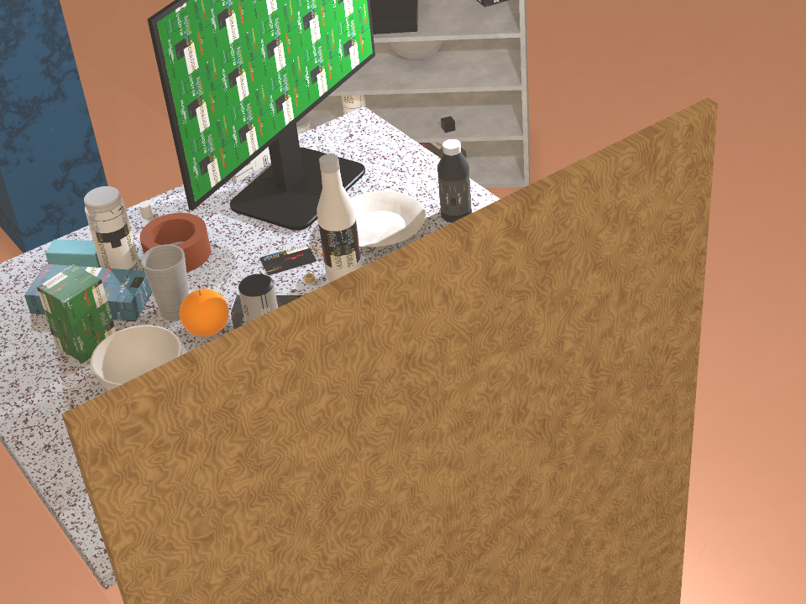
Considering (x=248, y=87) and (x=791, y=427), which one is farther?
(x=791, y=427)

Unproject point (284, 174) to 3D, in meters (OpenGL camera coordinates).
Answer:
(-0.210, 0.227, -2.407)

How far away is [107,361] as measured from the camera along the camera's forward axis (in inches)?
81.74

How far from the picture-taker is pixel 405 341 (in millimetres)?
1681

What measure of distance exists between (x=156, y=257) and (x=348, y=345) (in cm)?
64.6

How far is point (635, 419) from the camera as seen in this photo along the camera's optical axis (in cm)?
208.2

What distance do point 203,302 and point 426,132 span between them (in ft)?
6.065

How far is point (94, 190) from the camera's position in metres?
2.244

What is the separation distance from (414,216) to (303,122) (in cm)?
161.4

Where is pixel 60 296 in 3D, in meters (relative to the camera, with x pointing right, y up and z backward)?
(-0.518, 0.008, -2.059)

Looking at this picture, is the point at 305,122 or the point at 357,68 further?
the point at 305,122

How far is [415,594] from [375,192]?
0.750m

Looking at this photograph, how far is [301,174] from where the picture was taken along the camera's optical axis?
245.6 cm

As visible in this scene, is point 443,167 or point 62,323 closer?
point 62,323

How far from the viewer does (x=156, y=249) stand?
2160 mm

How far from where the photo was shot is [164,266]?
2180 millimetres

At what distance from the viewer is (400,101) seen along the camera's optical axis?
3995 millimetres
